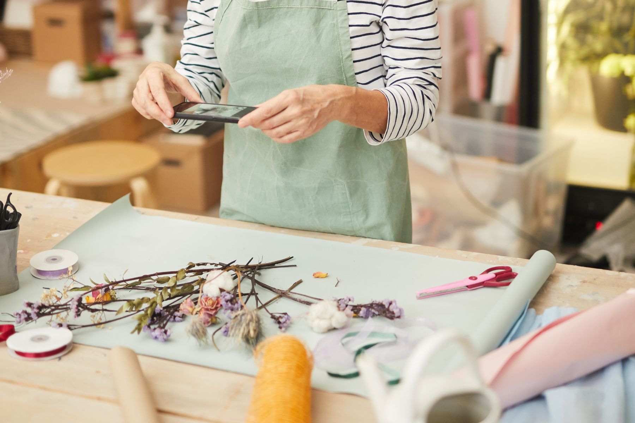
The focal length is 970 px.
excess range of the plastic storage bin at (486,187) relative to the dried flower arrangement at (196,304) (feet): 5.8
camera range to the pink scissors (feet): 5.1
the smartphone distance from lens (feet): 5.3
range to the point at (464,129) (feet): 10.9
the point at (400,55) vs the point at (72,347) closest: point at (72,347)
measured depth of the point at (597,127) (feet): 10.7
point-to-point distance the smartphone at (211,111)–the dried flower arrangement at (196,304) (feet): 1.1
